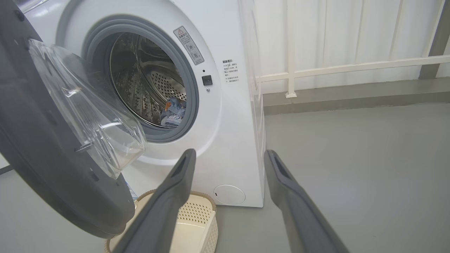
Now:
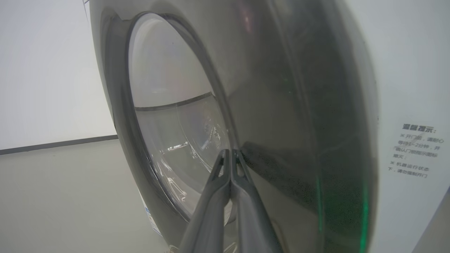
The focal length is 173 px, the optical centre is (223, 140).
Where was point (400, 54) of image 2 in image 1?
[211, 34]
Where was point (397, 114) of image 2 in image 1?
[219, 58]
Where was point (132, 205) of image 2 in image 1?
hidden
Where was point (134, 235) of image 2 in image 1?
hidden
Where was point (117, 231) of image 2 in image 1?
hidden
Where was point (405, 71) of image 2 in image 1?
[214, 40]
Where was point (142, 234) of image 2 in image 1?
hidden
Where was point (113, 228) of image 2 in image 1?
hidden
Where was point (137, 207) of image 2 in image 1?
hidden
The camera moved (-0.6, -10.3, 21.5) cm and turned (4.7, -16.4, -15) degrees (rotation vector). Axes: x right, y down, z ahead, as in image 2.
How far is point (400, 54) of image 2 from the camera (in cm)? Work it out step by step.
In image 1: (211, 34)
Lens distortion: too large to triangulate
Estimated depth ≈ 11.6 cm
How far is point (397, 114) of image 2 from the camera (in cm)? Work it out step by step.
In image 1: (219, 58)
Lens distortion: too large to triangulate
Estimated depth ≈ 13.0 cm
